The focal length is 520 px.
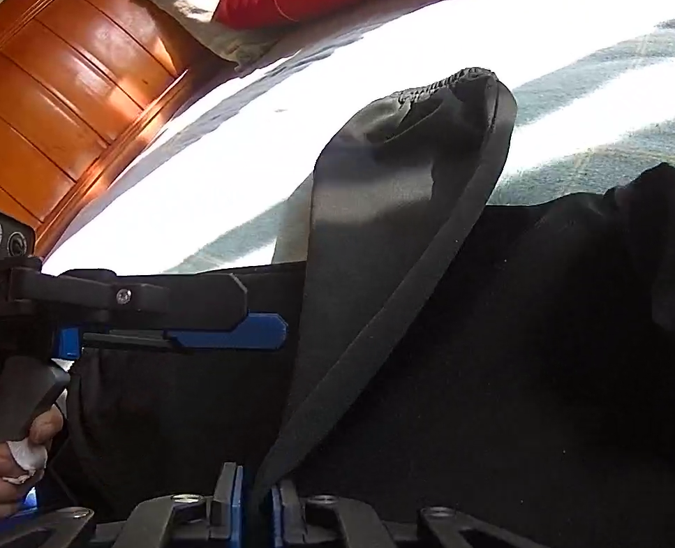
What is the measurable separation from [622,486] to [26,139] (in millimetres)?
1295

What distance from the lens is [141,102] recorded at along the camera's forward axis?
47.67 inches

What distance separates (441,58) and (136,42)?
3.270 ft

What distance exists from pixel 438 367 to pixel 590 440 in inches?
3.05

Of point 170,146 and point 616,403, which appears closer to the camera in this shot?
point 616,403

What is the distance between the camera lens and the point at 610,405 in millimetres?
170

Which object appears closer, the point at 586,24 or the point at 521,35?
the point at 586,24

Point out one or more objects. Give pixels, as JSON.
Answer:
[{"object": "cuff", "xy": [447, 85]}]

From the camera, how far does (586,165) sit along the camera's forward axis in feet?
0.904

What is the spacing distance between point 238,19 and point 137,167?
1.422 feet

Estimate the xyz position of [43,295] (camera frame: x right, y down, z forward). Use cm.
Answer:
(-9.8, 0.5, 15.5)

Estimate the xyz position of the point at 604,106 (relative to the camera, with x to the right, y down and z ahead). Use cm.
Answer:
(18.0, -11.6, 30.3)

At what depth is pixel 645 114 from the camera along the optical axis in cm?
27.6

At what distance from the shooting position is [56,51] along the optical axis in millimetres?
1084

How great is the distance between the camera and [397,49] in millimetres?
590

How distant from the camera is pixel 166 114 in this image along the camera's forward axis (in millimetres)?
1240

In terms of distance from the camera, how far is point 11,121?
1.036 m

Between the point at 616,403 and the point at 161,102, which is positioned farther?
the point at 161,102
